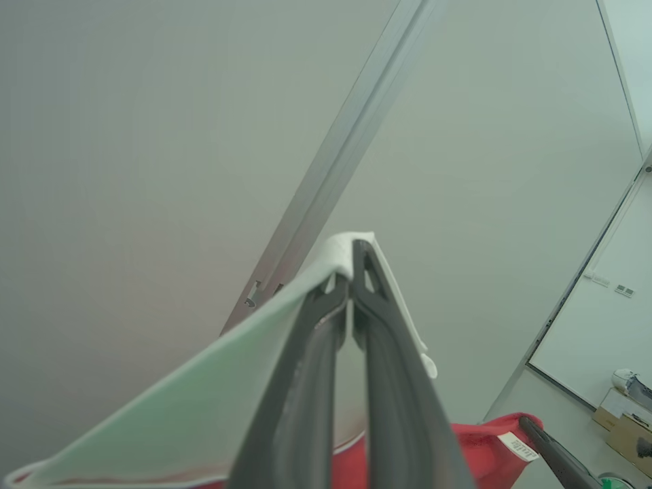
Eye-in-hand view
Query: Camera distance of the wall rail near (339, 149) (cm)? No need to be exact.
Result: Approximately 45 cm
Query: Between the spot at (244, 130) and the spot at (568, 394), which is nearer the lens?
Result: The spot at (244, 130)
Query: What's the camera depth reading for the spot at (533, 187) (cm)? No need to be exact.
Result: Approximately 72 cm
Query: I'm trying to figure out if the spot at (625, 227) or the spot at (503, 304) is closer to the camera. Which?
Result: The spot at (503, 304)
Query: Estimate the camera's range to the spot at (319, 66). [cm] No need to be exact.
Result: Approximately 39 cm
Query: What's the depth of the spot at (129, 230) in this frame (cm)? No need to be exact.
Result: Approximately 35 cm
